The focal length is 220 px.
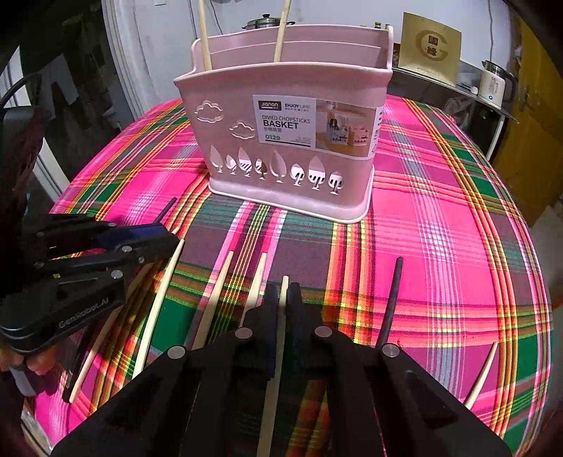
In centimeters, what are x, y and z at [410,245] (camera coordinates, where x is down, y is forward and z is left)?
(0.7, 13.8, -9.5)

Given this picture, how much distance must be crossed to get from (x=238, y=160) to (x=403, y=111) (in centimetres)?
34.4

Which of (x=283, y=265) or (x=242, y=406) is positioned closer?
(x=242, y=406)

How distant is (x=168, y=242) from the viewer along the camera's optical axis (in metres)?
0.145

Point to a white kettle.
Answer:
(494, 85)

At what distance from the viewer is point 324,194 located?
150 millimetres

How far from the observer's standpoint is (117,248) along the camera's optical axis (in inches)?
4.23

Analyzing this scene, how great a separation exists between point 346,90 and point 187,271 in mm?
150

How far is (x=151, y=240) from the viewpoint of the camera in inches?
5.25

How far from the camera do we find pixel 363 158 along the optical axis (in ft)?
0.381

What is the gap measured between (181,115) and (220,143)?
32.6 centimetres

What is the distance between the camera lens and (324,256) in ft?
0.461

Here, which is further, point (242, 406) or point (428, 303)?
point (428, 303)

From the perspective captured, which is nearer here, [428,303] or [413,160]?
[428,303]

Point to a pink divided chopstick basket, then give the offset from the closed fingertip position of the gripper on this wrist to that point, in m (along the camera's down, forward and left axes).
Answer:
(291, 140), offset (-0.095, -0.005, -0.006)

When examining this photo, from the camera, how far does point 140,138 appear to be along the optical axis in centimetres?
32.7

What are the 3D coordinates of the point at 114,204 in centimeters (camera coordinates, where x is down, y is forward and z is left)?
(-3.8, 20.5, 20.1)

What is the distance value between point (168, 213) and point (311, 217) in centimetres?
13.0

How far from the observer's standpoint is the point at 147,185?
0.217 m
